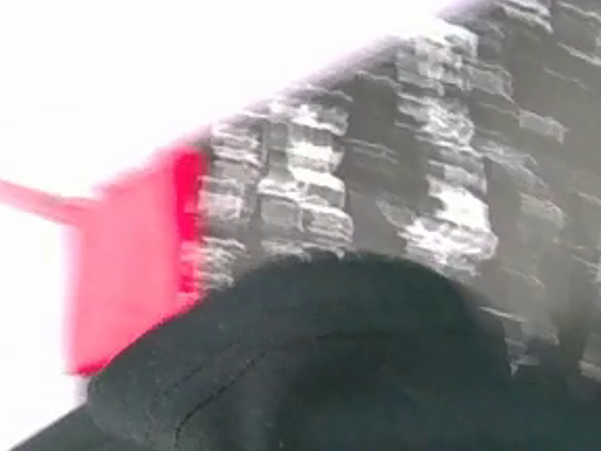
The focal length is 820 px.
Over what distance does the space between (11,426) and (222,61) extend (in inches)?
19.16

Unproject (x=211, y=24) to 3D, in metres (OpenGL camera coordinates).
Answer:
(-0.077, 0.169, -0.716)

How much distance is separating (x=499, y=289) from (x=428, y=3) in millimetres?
251

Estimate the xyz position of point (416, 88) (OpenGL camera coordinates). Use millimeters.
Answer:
(97, 114, -720)

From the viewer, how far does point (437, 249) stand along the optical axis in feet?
2.151

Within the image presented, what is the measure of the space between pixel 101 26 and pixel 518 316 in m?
0.420

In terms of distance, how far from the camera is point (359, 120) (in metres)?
0.754

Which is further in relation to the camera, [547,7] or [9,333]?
[9,333]

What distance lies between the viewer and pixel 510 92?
2.149 ft

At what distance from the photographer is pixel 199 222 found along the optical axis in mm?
872

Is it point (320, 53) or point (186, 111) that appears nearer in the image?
point (320, 53)

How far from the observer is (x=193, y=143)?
0.910 meters

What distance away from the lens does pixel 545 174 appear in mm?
611

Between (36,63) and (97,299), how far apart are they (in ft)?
0.941

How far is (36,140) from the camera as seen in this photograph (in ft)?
2.929

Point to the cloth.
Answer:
(393,385)

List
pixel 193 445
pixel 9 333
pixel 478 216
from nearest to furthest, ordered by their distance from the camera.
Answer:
pixel 193 445 → pixel 478 216 → pixel 9 333

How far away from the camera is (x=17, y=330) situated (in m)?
0.956
